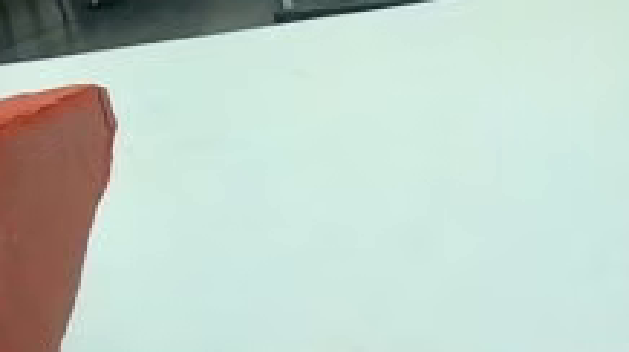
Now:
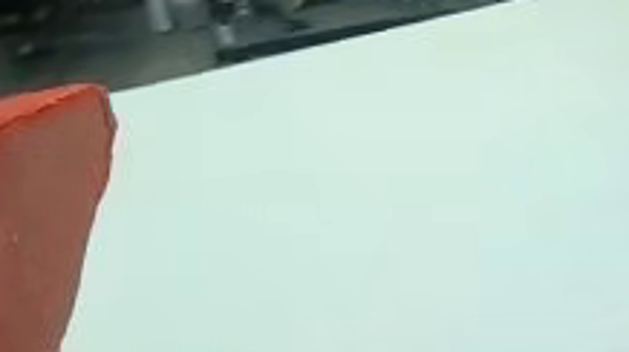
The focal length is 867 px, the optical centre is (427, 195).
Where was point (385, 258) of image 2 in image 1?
[414, 224]
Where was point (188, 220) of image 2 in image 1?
[228, 173]
